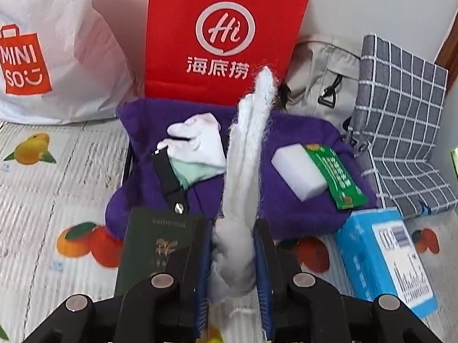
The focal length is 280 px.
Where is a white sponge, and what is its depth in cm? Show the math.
Pixel: (299, 170)
Edges: (282, 147), (315, 196)
Span in the image = sqrt((315 - 282)^2 + (196 - 147)^2) = 59 px
Physical span ≈ 8.6 cm
Distance from the camera = focal length * physical span / span in the image = 280 * 8.6 / 59 = 40.8 cm
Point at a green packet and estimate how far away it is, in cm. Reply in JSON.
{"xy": [338, 178], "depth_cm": 37.5}
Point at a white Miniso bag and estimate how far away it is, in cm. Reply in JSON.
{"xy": [38, 23], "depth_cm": 23.8}
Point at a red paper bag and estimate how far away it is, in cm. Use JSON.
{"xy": [226, 23], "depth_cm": 36.6}
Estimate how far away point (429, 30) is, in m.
0.523
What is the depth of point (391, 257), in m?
0.274
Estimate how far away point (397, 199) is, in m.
0.396
